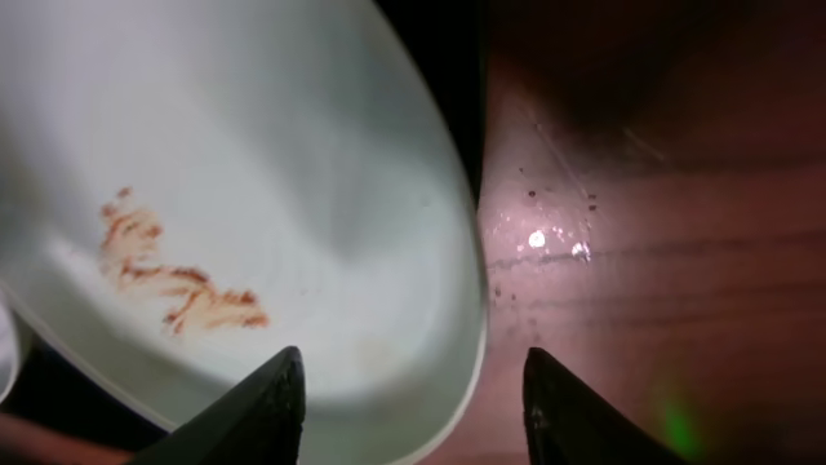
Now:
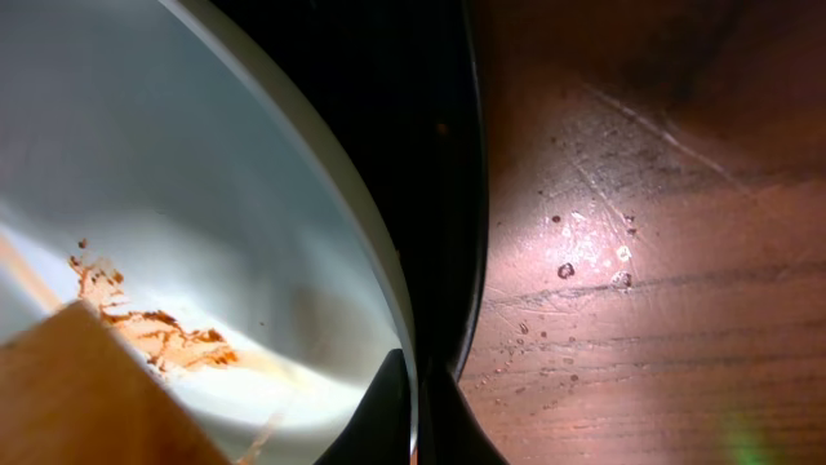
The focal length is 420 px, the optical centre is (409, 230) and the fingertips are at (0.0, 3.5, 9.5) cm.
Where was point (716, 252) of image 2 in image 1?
[656, 229]
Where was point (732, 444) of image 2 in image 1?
[659, 393]
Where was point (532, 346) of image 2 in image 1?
[503, 308]
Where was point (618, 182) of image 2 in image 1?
[585, 166]
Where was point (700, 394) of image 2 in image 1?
[636, 351]
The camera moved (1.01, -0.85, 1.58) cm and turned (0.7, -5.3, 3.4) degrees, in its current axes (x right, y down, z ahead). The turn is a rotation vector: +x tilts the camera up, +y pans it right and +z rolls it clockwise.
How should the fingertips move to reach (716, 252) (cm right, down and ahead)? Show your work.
Match in image 1: (656, 229)
Lens distortion: small
Corrected for the turn = (656, 229) rotated by (-0.7, 5.3, -3.4) degrees = (711, 217)
Parallax in y = 217 - 252 = -35 px
Pixels from centre = 217 - 230 = -13 px
Depth = (focal length * move down - pixels from centre * move ahead) / parallax = (420 * (-0.85) - (-13) * 1.58) / (-35) = (-357 - (-20.54)) / (-35) = -336.46 / (-35) = 9.6 cm
Right of the camera = (x - centre x) * depth / focal length = (716 - 409) * 9.6 / 420 = 7.0 cm
Down from the camera = (y - centre y) * depth / focal length = (252 - 230) * 9.6 / 420 = 0.5 cm
Offset = (right, down, depth) - fingertips = (7.0, 0.5, 9.6) - (0.0, 3.5, 9.5) = (7.0, -3.0, 0.1) cm
Would closing now pinch that exact spot? no
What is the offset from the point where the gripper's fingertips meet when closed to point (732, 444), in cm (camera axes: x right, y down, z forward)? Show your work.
Match in image 1: (659, 393)
Lens distortion: small
Corrected for the turn = (659, 393) rotated by (-0.7, 5.3, -3.4) degrees = (727, 392)
Parallax in y = 392 - 444 = -52 px
Pixels from centre = 392 - 230 = 162 px
Depth = (focal length * move down - pixels from centre * move ahead) / parallax = (420 * (-0.85) - 162 * 1.58) / (-52) = (-357 - 255.96) / (-52) = -612.96 / (-52) = 11.8 cm
Right of the camera ~ 9.2 cm
Down from the camera ~ 6.1 cm
Offset = (right, down, depth) - fingertips = (9.2, 6.1, 11.8) - (0.0, 3.5, 9.5) = (9.2, 2.6, 2.3) cm
Would closing now pinch that exact spot? no
